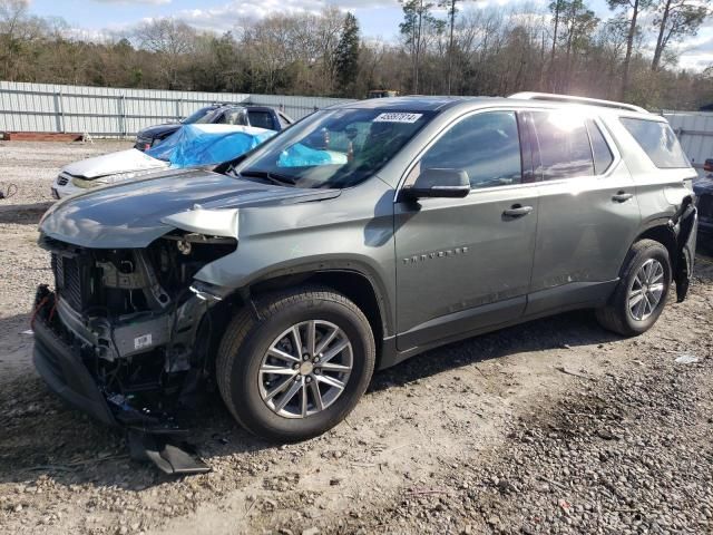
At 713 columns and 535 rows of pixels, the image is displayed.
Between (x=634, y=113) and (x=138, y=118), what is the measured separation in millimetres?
26212

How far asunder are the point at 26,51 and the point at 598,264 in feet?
132

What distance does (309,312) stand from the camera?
122 inches

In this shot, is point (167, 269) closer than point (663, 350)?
Yes

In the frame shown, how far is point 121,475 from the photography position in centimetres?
292

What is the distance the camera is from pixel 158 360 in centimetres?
313

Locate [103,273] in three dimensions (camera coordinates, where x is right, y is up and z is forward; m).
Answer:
(-1.33, -0.03, 3.03)

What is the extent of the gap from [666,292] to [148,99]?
26.9m

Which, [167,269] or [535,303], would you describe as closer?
[167,269]

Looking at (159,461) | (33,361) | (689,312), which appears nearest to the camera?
(159,461)

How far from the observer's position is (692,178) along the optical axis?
520cm

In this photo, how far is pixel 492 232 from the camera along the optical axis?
3807 millimetres

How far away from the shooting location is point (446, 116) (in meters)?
3.71

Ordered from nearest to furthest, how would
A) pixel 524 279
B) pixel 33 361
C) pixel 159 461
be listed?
pixel 159 461
pixel 33 361
pixel 524 279

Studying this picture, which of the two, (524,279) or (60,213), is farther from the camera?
(524,279)

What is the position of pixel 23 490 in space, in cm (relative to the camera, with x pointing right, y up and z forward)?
(-159, -107, 277)

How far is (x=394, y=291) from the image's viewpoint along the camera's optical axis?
342 cm

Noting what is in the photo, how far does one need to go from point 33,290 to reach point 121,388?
315cm

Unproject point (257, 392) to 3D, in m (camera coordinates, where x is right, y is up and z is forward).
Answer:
(-0.52, -0.66, 3.05)

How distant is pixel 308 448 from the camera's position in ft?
10.7

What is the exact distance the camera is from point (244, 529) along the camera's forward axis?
8.57 feet

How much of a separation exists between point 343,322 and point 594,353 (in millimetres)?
2548

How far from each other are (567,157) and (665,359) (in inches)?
72.9
